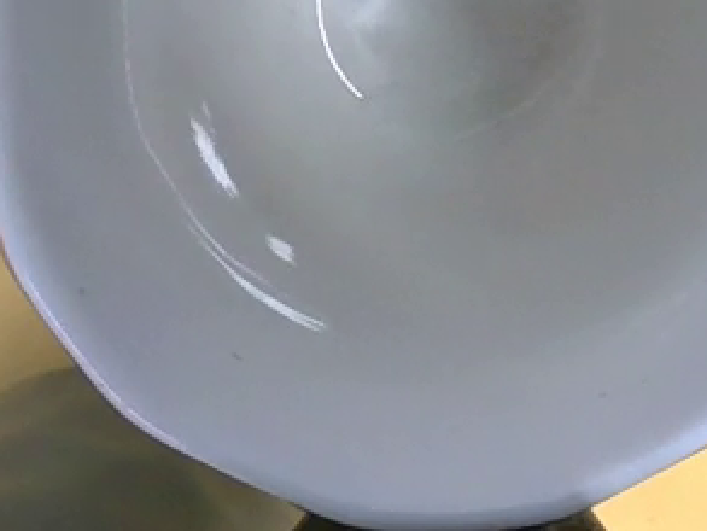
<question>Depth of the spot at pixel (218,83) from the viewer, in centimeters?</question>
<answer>About 12.3 centimeters.</answer>
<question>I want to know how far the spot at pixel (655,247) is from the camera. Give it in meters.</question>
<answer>The spot at pixel (655,247) sits about 0.108 meters away.</answer>
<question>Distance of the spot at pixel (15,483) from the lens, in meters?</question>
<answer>Depth: 0.168 meters.</answer>
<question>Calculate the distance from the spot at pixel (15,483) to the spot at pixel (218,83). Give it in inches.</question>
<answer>Estimated: 3.2 inches.</answer>
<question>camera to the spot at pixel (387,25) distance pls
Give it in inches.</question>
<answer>5.8 inches or so.</answer>
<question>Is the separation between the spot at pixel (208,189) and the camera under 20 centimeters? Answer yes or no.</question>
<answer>yes</answer>
